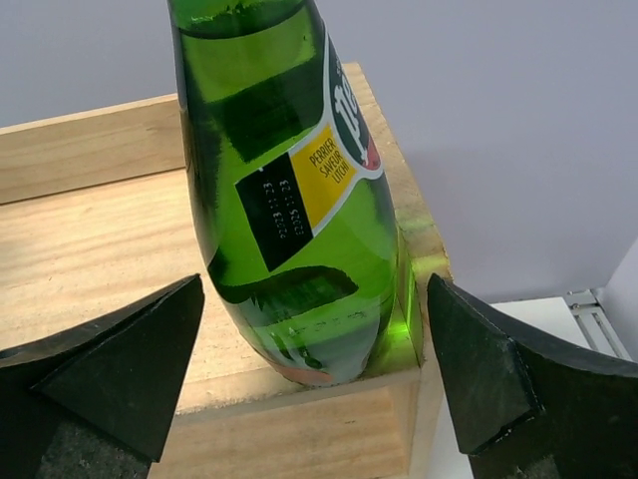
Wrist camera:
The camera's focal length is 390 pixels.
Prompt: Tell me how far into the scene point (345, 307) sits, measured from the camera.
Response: about 123 millimetres

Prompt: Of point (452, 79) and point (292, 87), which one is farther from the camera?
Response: point (452, 79)

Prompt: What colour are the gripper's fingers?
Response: Black or dark grey

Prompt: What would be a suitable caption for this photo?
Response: A bottle of flavoured Perrier stands at the corner of a wooden surface between two dark gripper fingers.

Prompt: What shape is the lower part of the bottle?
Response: It is rounded and bulging, narrowing towards the base.

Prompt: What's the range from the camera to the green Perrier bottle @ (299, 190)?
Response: about 100 millimetres

